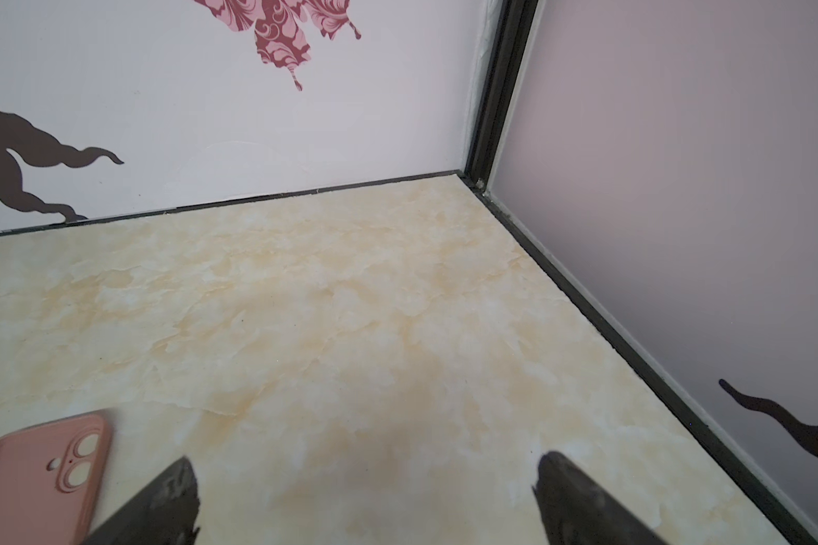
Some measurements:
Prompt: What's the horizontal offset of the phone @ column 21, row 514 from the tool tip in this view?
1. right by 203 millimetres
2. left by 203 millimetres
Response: 2

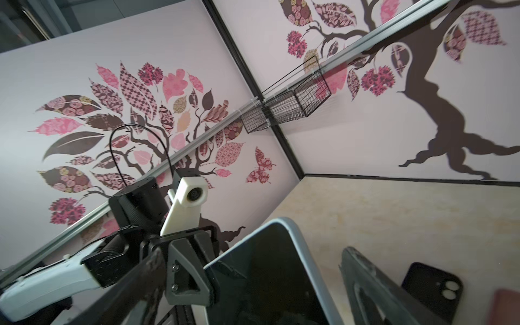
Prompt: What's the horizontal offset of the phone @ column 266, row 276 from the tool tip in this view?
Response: right by 11 millimetres

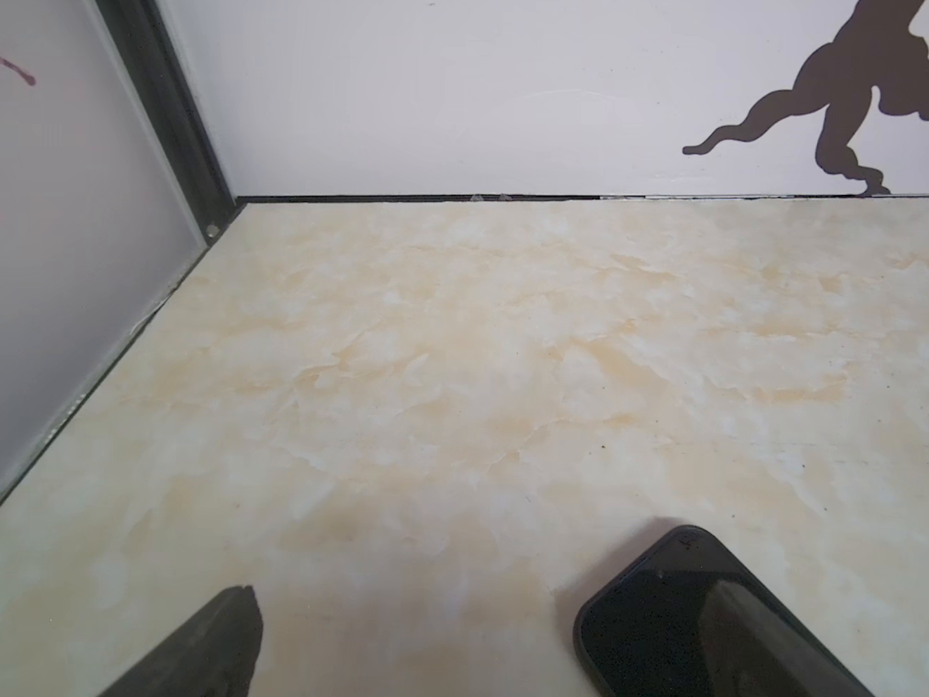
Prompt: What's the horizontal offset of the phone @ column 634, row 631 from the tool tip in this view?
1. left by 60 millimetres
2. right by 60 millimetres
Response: 2

